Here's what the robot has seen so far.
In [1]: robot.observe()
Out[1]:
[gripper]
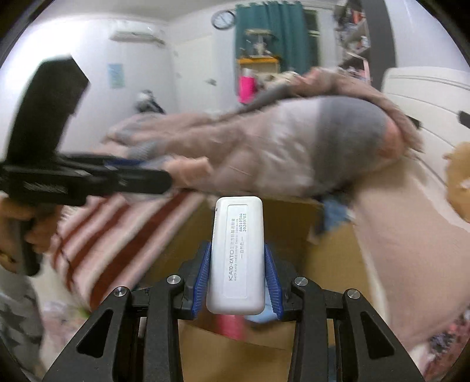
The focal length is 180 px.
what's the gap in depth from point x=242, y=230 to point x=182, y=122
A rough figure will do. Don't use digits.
Fifty-five centimetres
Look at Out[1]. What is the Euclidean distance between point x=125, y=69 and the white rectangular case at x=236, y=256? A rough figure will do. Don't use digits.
Three hundred eight centimetres
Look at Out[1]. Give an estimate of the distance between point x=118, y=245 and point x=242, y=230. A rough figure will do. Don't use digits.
Forty-two centimetres
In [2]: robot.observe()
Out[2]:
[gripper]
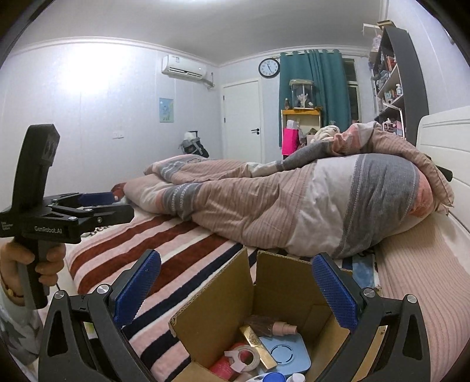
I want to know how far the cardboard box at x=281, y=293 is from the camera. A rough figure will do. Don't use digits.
Twenty-three centimetres
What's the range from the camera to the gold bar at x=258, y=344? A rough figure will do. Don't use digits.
Twenty centimetres
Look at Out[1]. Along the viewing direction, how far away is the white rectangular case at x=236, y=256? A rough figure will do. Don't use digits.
Eleven centimetres
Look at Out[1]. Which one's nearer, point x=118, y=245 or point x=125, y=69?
Point x=118, y=245
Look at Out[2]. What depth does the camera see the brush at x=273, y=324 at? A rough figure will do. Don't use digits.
Twenty-four centimetres
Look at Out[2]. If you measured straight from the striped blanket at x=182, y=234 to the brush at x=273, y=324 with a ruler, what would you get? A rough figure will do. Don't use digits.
Forty-seven centimetres
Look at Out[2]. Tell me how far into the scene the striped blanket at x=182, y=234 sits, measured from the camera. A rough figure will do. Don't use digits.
Sixty-two centimetres
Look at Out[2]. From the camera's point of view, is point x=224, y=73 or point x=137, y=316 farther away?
Point x=224, y=73
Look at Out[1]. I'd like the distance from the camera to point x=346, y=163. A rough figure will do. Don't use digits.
Forty-one centimetres
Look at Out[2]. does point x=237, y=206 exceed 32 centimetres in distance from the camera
Yes
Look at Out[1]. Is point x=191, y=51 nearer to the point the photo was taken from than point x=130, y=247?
No
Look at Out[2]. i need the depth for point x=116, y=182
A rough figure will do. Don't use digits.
One hundred ninety-eight centimetres
